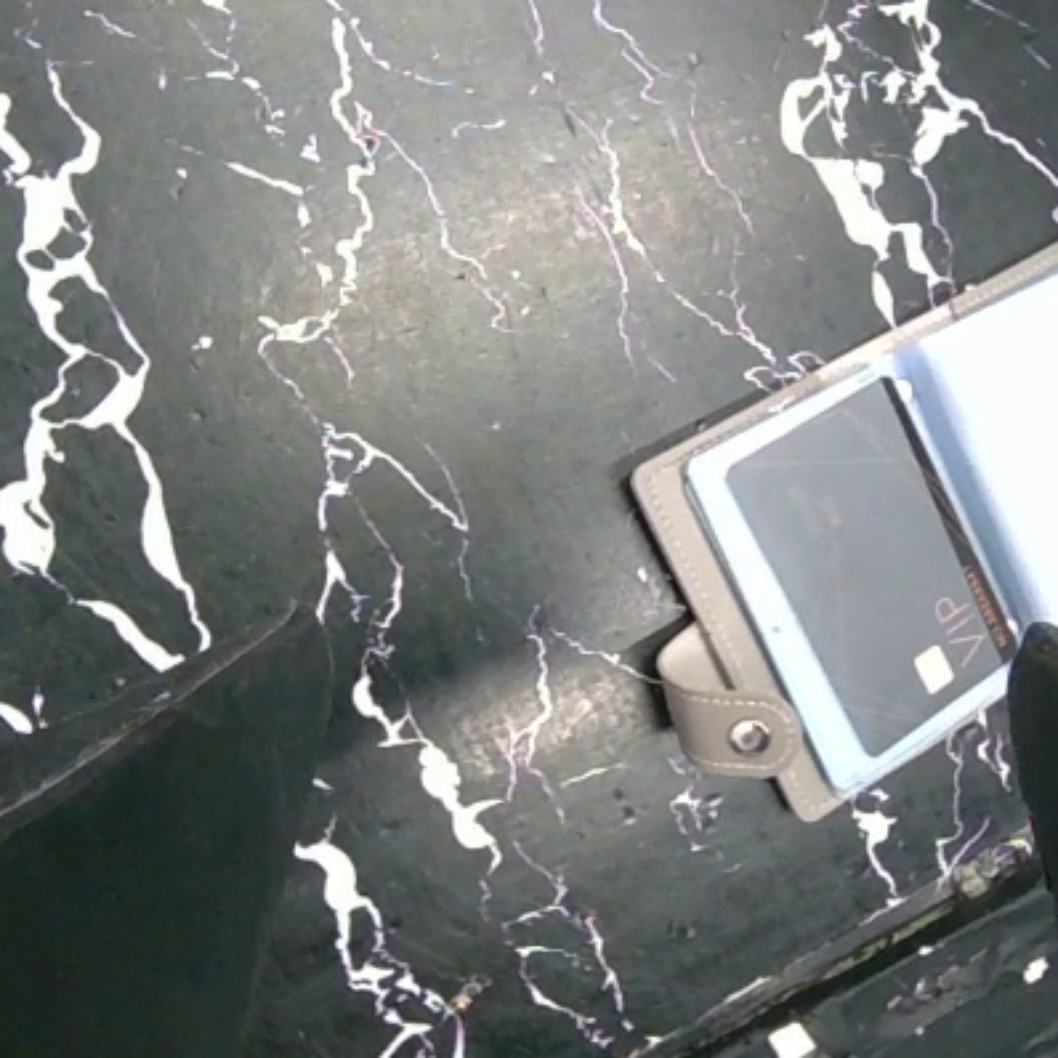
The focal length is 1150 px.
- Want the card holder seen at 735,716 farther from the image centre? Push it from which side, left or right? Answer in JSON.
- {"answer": "left"}
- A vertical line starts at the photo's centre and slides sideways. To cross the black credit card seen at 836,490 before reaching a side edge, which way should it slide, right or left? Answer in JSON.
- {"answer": "right"}
